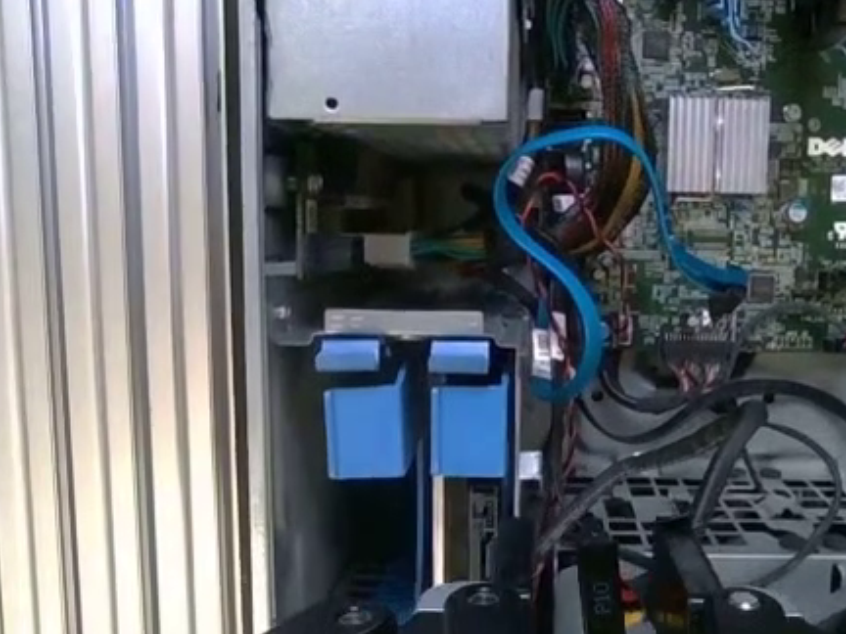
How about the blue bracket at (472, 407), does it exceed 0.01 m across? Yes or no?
Yes.
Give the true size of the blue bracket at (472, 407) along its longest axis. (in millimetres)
38 mm.
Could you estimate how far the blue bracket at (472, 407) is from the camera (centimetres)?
21.5 cm.
